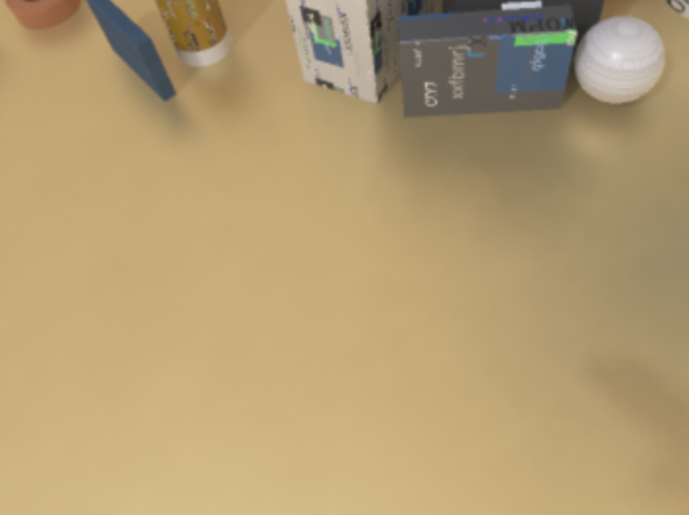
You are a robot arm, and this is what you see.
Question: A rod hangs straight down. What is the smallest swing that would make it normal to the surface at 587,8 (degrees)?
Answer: 90°

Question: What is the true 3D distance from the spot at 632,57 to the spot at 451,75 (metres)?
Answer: 0.11 m

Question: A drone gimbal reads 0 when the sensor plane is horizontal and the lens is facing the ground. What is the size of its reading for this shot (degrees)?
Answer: 31°

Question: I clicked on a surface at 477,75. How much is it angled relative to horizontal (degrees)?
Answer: 90°

